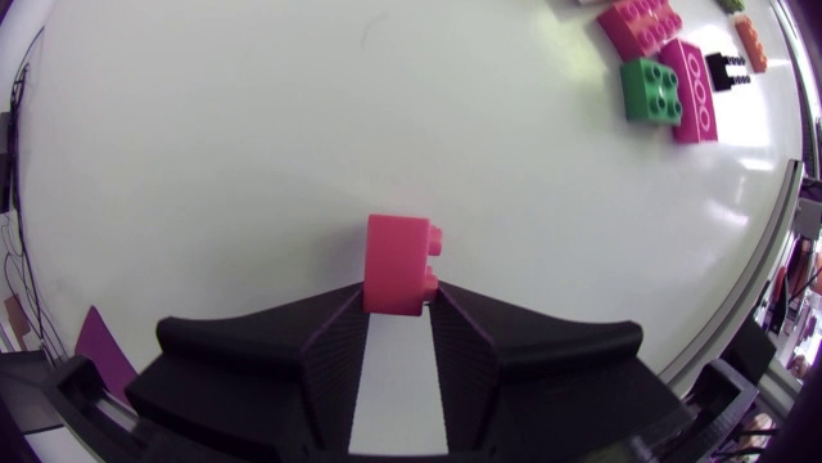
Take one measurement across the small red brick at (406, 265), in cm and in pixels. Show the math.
Real size ≈ 2.2 cm
Edge pixels: (365, 262), (430, 268)
Apparent size = √((430 - 365)² + (268 - 262)²) = 65 px
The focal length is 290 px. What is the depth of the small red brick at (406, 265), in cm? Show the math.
Distance from the camera = focal length · real size / apparent size = 290 · 2.2 / 65 = 9.8 cm
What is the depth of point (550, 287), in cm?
13.1
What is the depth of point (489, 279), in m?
0.131
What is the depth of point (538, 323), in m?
0.059
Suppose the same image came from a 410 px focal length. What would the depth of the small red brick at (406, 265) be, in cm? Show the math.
Distance from the camera = focal length · real size / apparent size = 410 · 2.2 / 65 = 13.9 cm
